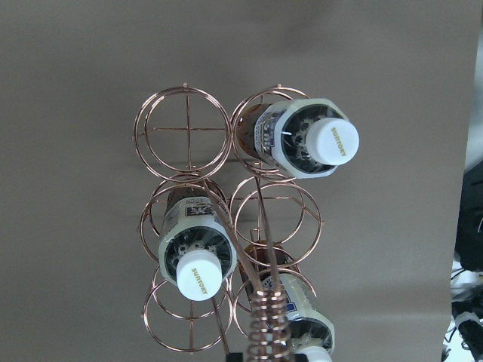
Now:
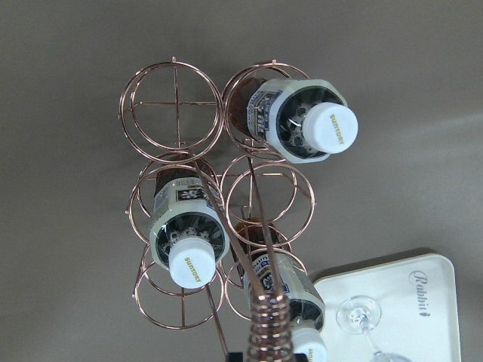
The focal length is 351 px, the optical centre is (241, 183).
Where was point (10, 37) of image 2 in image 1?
[20, 205]
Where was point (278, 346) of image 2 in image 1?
moved
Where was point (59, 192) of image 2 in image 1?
[24, 330]
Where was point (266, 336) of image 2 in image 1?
moved
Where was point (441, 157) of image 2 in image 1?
out of view
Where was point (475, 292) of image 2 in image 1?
out of view
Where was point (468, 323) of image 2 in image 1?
out of view
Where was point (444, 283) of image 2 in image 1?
out of view
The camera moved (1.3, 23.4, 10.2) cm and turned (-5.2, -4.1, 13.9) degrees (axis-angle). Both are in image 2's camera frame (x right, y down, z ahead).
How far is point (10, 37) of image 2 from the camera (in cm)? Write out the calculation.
In image 1: (20, 205)
Lens distortion: small
Corrected for the turn = (20, 205) rotated by (5.2, 4.1, -13.9) degrees = (62, 220)
Parallax in y = 220 - 37 = 183 px
Pixels from centre = 220 - 183 = 37 px
Depth = (focal length * move down - pixels from centre * move ahead) / parallax = (351 * 23.4 - 37 * 10.2) / 183 = (8213.4 - 377.4) / 183 = 7836 / 183 = 42.8 cm
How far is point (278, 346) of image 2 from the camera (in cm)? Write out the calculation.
In image 1: it moved, so can't triangulate
Estimated depth: about 16.5 cm
